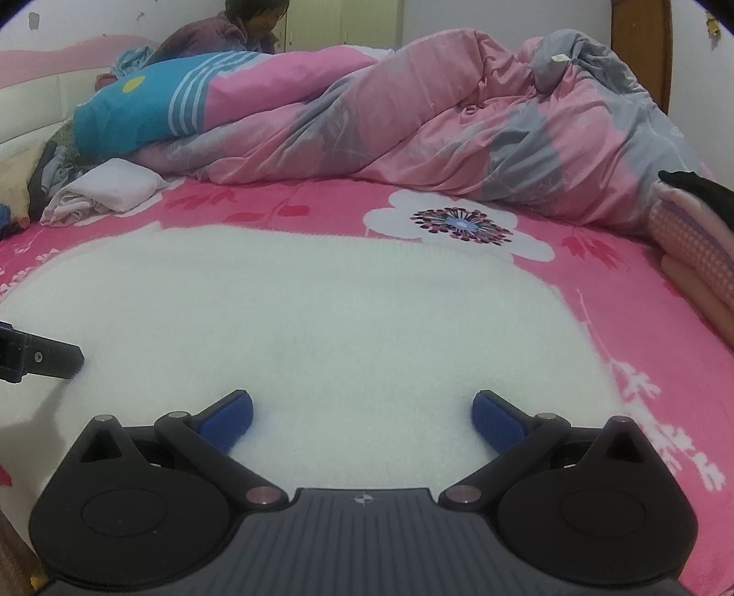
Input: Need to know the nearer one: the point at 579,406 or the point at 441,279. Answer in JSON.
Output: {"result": "point at 579,406"}
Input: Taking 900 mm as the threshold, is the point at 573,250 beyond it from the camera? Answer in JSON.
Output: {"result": false}
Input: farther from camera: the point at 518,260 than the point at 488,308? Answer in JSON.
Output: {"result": true}
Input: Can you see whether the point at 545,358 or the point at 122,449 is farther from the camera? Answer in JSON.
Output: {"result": "point at 545,358"}
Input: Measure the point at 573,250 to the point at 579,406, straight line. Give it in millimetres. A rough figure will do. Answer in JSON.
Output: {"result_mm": 353}
